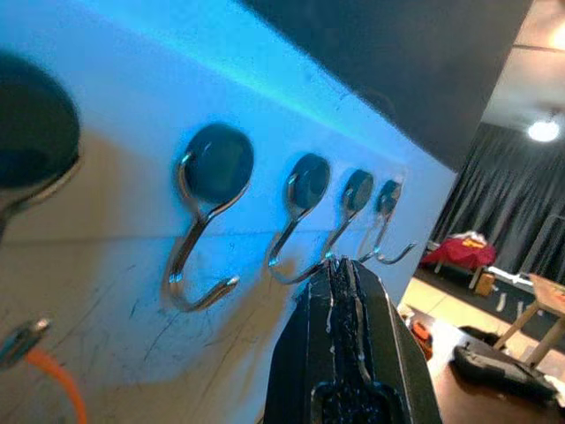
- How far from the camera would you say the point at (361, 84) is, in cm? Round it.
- Its depth is about 13 cm.
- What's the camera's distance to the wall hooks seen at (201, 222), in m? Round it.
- The camera is 0.09 m from the wall hooks seen at (201, 222).
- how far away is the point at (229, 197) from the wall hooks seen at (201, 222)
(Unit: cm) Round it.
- About 1 cm, straight-line.
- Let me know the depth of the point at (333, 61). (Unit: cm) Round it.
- 11 cm.
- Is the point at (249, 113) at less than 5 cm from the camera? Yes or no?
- no
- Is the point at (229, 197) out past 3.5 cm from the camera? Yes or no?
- yes
